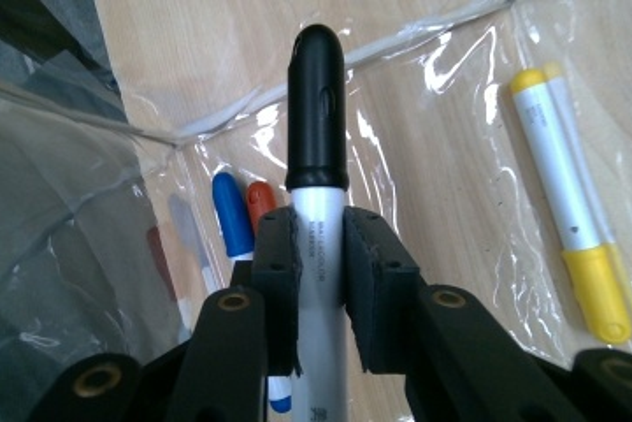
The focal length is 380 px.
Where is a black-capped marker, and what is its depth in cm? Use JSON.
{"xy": [318, 113], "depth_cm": 10.6}
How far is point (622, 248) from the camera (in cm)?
18.5
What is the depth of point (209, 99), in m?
0.223
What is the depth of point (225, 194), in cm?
20.8
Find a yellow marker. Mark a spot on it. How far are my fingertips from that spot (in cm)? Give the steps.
Where the fingertips would meet: pixel (315, 240), depth ~ 11.2 cm
Yellow marker: pixel (569, 211), depth ~ 17.6 cm
Forward = object depth - fingertip depth = 17.6 - 11.2 = 6.4 cm
Right of the fingertips ~ 12.4 cm
Down from the fingertips ~ -0.8 cm
Distance = sqrt(forward**2 + right**2 + down**2) = sqrt(6.4**2 + 12.4**2 + (-0.8)**2) = 14.0 cm
